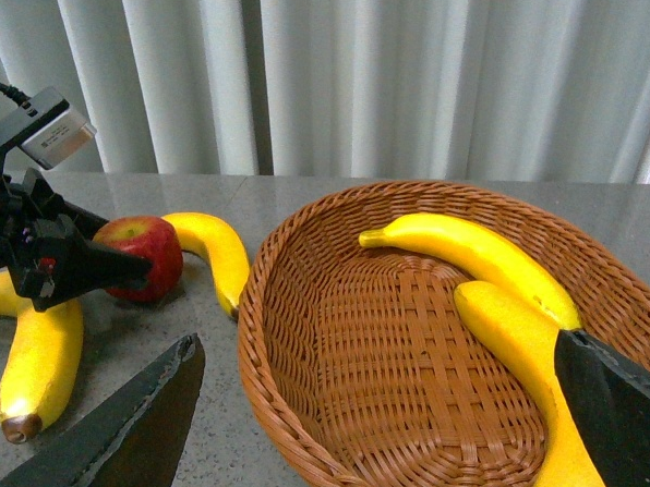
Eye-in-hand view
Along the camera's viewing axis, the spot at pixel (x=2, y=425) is 23.8 cm out.
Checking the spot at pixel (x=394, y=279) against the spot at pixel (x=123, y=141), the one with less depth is the spot at pixel (x=394, y=279).
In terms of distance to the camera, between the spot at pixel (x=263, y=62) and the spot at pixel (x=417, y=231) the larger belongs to the spot at pixel (x=263, y=62).
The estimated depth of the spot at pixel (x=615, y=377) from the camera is 7.9 cm.
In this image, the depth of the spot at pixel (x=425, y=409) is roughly 26.2 cm.
